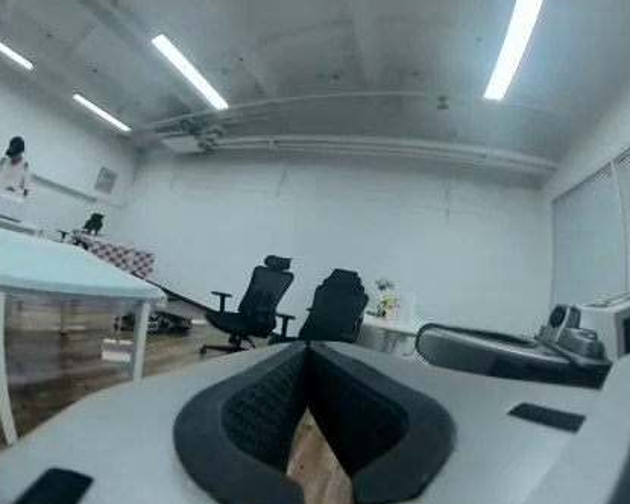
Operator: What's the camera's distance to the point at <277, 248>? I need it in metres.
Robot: 3.29
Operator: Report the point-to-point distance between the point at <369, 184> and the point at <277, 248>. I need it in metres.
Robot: 1.61
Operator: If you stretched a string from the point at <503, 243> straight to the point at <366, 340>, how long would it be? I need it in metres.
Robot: 2.11
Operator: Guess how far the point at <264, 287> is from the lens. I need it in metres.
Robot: 2.36
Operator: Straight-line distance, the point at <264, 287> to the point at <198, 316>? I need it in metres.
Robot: 1.50
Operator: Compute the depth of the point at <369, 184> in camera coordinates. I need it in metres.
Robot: 3.07
